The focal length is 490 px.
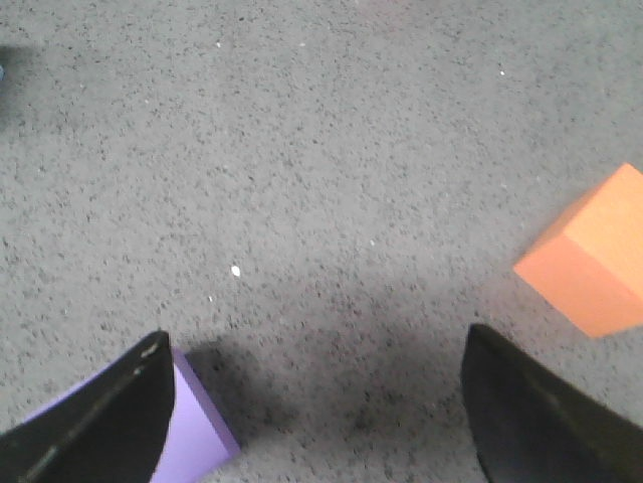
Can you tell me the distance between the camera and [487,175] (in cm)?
32.7

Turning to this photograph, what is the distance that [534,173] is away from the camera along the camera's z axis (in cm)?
33.0

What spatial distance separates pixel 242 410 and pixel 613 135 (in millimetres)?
304

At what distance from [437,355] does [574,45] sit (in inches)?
10.26

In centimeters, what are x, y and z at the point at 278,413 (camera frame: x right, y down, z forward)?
(-2.1, 9.7, 26.4)

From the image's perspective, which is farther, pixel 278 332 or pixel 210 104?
pixel 210 104

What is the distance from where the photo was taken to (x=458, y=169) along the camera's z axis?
1.074 feet

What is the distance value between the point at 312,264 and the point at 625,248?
0.533 ft

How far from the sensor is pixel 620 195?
0.841ft

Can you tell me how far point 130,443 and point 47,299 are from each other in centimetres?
22.3

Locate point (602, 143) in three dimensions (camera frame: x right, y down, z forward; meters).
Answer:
(0.195, -0.059, 0.343)

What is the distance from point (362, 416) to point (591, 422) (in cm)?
20.6

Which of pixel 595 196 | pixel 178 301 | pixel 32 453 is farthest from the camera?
pixel 178 301

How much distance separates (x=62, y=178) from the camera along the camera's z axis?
30.5 cm

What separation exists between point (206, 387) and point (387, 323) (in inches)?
4.17

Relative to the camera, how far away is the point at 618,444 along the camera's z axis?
69mm

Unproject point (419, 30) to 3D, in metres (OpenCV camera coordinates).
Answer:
(0.075, -0.147, 0.369)

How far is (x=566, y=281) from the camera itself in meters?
0.271

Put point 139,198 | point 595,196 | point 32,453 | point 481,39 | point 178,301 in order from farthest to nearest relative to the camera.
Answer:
point 481,39 > point 139,198 > point 178,301 > point 595,196 > point 32,453

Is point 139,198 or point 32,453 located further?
point 139,198

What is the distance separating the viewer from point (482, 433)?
10.0 cm

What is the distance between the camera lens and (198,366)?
26.9cm

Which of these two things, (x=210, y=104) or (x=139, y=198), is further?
(x=210, y=104)
